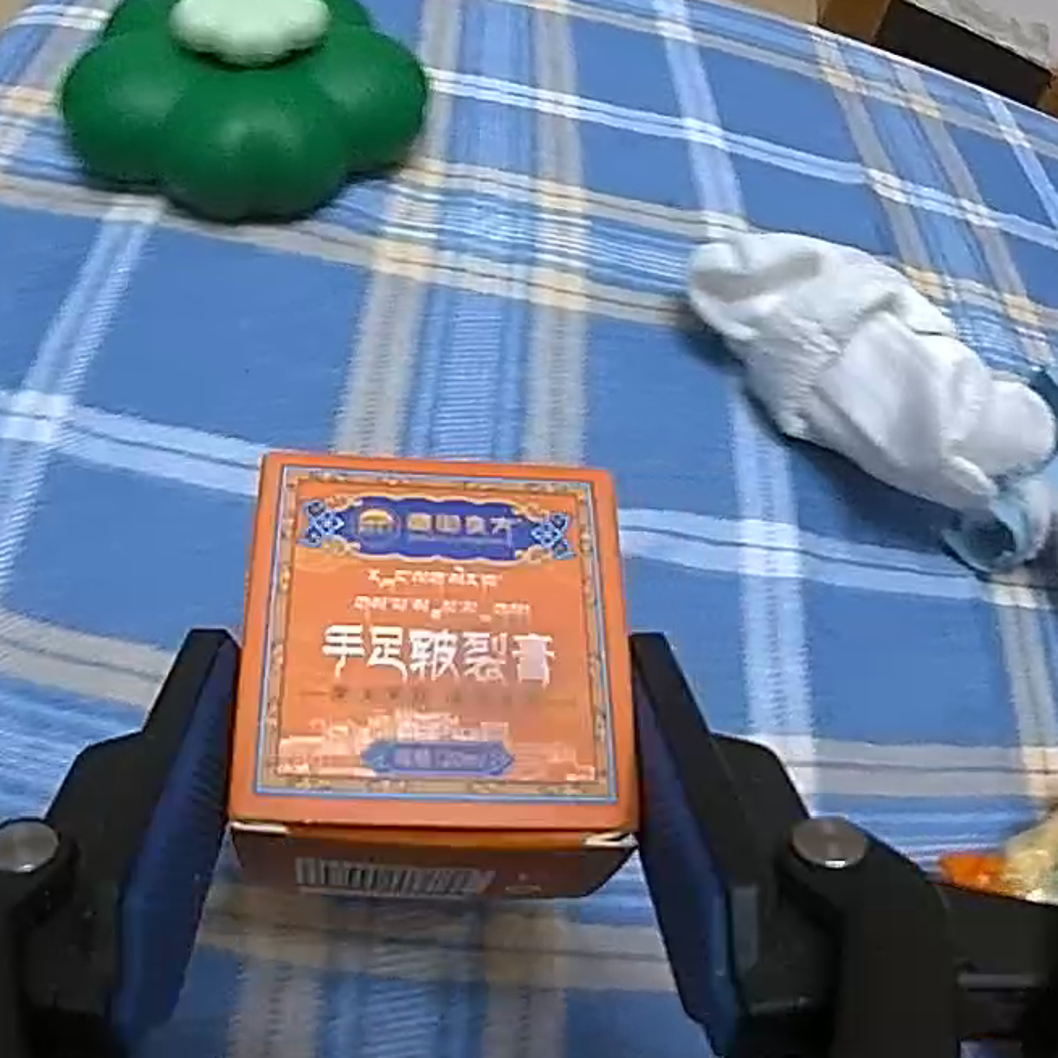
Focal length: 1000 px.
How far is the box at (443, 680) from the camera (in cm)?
10.9
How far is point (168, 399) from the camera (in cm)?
19.9
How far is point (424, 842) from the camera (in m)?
0.097
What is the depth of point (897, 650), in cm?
18.8
